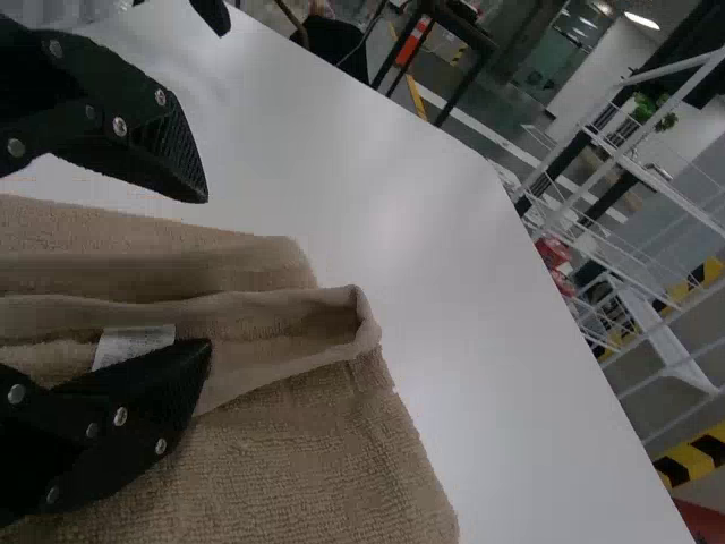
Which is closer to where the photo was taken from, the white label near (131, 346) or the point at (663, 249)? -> The white label near (131, 346) is the nearer one.
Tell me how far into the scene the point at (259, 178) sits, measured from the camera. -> Roughly 39.1 centimetres.
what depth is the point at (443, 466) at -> Looks like 26.6 centimetres.
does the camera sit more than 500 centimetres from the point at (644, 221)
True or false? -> False
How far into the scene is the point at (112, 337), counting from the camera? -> It's 19.7 centimetres away.
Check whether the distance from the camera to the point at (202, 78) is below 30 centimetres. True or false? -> False
